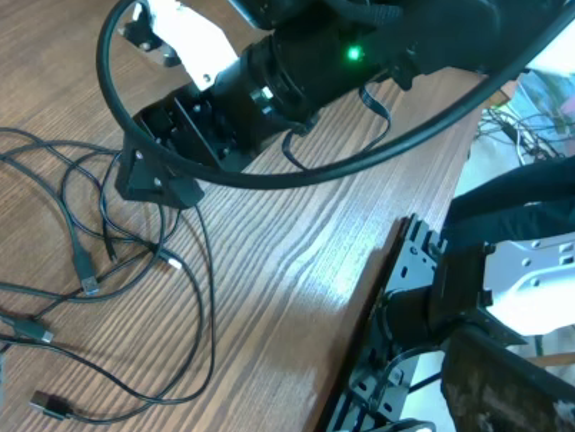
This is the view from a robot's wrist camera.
### What's the distance from the claw tips to the small plug seen at x=46, y=404?
0.332 meters.

